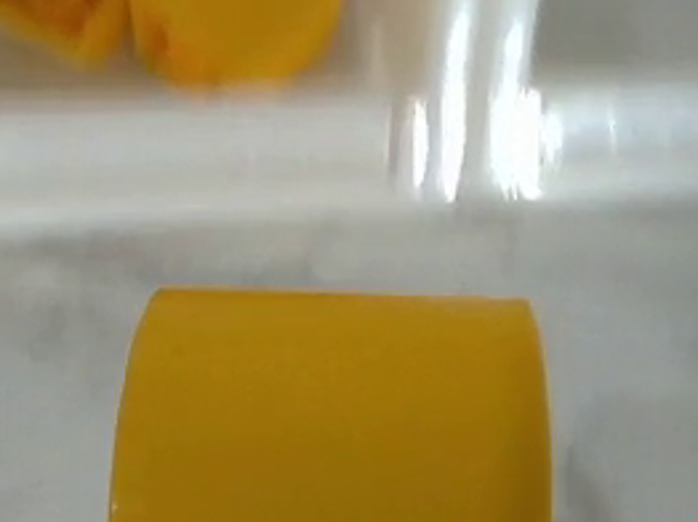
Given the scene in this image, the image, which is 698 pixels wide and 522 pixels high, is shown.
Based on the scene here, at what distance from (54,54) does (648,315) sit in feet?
0.52

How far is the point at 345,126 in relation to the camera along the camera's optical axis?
0.22 metres

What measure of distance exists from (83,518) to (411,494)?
0.574 feet

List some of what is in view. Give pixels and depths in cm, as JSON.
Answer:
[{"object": "yellow lego", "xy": [331, 499], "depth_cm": 7.6}]

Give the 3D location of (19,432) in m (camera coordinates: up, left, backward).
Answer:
(-0.040, 0.076, -0.237)

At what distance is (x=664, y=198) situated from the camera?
272 millimetres

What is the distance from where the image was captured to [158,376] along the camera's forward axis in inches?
3.16

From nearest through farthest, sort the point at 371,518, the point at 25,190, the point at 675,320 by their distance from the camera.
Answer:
the point at 371,518 < the point at 25,190 < the point at 675,320

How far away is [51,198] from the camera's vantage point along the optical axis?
0.22 meters

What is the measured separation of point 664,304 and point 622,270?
0.01 m

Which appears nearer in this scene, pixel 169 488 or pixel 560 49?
pixel 169 488

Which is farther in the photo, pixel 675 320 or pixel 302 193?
pixel 675 320

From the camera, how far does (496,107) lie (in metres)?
0.22

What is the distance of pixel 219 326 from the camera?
84 mm

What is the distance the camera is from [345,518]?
0.248 ft

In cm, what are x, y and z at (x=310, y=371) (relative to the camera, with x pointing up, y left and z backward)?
(-0.9, 0.3, -8.0)

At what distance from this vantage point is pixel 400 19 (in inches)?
8.90
